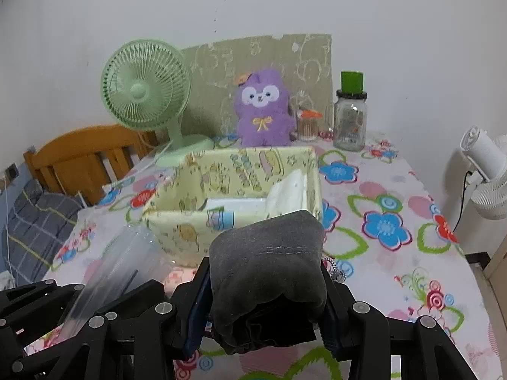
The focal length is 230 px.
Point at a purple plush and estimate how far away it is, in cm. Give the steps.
Location: (266, 123)
Endpoints: (235, 111), (288, 105)
Size in the image = sqrt((288 - 235)^2 + (111 - 105)^2) = 53 px
True size: about 12.8 cm
Depth = focal length * true size / size in the image = 230 * 12.8 / 53 = 55.5 cm
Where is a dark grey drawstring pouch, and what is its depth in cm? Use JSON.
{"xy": [268, 287], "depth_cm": 7.8}
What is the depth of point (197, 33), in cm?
49.2
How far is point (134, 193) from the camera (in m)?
0.470
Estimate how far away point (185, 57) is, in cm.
53.7
